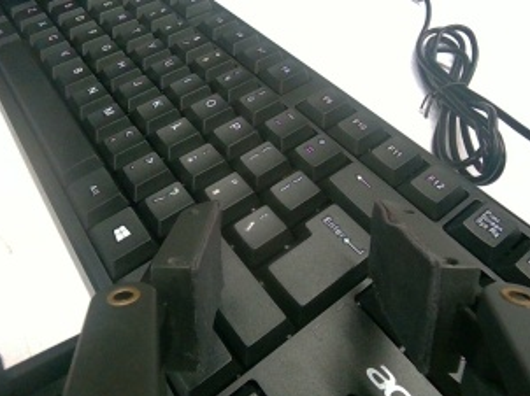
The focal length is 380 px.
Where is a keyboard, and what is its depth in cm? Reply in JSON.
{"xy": [171, 116], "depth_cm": 16.1}
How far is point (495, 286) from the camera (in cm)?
6.7
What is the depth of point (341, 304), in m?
0.115
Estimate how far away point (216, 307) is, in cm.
10.7
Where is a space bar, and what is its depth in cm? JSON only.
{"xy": [62, 139], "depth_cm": 15.7}
